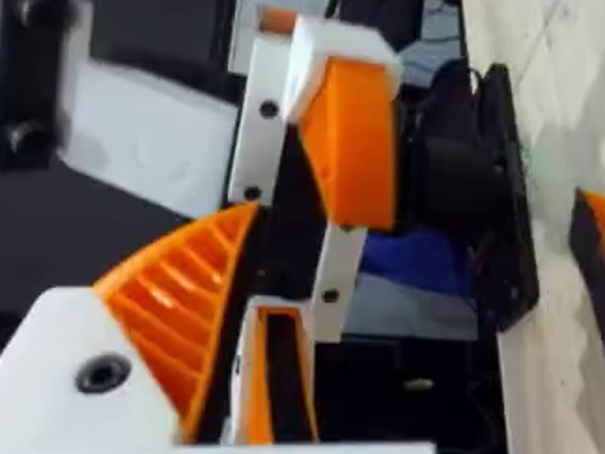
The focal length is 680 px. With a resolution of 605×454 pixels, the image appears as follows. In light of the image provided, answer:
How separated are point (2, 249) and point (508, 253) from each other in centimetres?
188.6

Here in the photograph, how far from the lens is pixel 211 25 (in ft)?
8.132

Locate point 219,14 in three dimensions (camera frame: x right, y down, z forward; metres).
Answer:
(-0.295, -0.770, 2.499)

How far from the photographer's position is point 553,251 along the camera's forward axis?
406 millimetres

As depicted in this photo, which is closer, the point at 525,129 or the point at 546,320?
the point at 546,320

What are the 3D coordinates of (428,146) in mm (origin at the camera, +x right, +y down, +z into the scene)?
(85, -54, 455)

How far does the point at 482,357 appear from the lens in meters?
1.551

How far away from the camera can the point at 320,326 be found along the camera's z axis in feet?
1.084

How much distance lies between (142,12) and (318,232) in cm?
232.1

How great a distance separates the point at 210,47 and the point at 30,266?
0.939 metres

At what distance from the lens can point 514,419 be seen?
443mm

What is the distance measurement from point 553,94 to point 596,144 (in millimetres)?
70

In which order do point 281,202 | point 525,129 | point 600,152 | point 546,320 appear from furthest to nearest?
point 525,129
point 546,320
point 600,152
point 281,202

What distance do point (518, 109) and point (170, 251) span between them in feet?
1.175

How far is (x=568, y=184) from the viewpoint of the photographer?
0.393 m

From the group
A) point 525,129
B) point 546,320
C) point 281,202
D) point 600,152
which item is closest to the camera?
point 281,202

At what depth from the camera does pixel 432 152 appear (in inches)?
17.77

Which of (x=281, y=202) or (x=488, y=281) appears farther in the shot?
(x=488, y=281)

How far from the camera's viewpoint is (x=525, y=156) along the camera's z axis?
457 mm

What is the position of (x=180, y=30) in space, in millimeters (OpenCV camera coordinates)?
(-421, -688, 2447)

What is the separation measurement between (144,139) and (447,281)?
107.0 cm

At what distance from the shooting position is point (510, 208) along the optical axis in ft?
1.483
